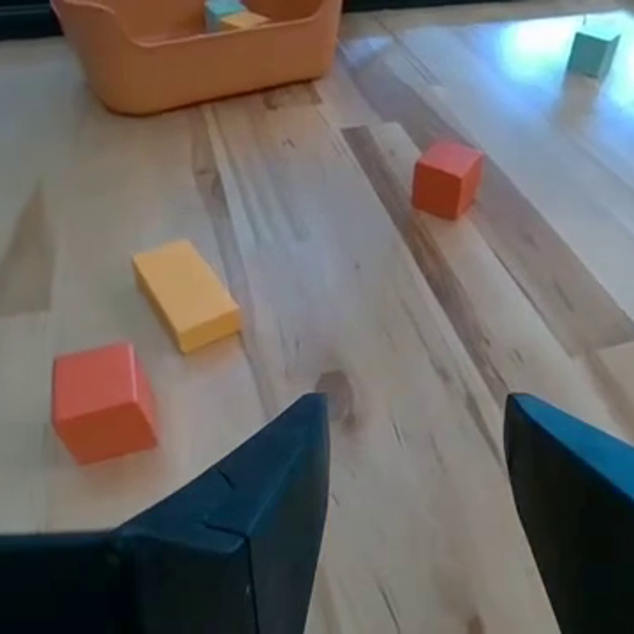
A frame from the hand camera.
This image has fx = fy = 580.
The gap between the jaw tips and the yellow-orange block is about 7 inches.
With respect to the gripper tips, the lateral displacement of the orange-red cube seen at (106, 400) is 4 inches to the left.
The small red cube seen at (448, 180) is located 9 inches from the end effector's fingertips.
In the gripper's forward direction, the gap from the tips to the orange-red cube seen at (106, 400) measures 3 inches.
